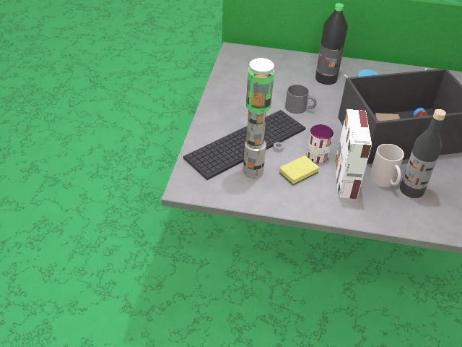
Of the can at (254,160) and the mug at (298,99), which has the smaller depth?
The can.

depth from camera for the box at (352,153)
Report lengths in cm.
155 centimetres.

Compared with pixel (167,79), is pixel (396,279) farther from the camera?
No.

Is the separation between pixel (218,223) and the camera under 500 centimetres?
Yes.

